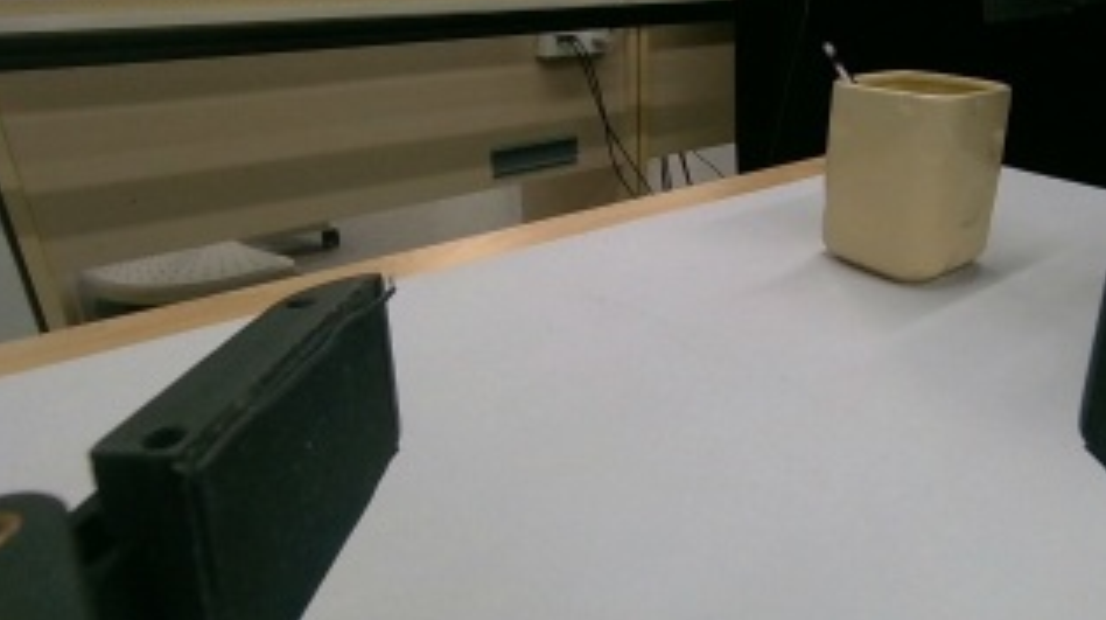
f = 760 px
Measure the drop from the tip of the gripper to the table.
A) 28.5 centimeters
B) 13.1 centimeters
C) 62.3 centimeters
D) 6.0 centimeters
B

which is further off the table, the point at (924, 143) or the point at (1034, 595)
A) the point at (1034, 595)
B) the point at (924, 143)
B

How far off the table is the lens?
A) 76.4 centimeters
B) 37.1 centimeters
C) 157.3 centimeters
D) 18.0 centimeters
D

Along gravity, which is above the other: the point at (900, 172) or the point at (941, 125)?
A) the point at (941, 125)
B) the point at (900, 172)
A

